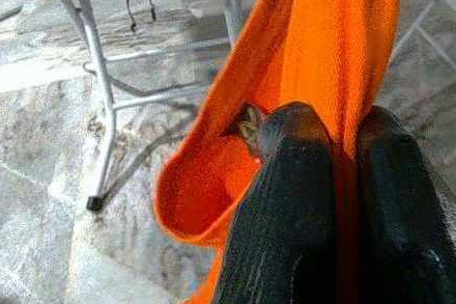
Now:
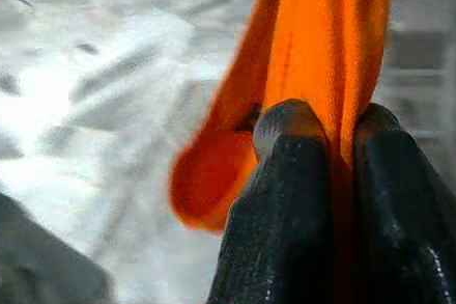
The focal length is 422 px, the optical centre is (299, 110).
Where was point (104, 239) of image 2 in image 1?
out of view
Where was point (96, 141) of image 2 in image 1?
out of view
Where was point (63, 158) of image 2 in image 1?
out of view
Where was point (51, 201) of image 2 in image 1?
out of view
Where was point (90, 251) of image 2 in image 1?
out of view
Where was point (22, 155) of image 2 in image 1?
out of view
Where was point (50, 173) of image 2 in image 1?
out of view
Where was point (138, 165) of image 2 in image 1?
out of view
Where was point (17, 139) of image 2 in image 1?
out of view
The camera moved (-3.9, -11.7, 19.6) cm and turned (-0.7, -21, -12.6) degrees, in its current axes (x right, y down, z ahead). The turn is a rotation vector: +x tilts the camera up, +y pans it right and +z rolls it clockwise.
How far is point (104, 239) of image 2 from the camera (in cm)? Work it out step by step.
In image 1: out of view, so can't triangulate
Estimated depth ≈ 89.2 cm
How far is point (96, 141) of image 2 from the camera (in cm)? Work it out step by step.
In image 1: out of view, so can't triangulate
Estimated depth ≈ 110.4 cm
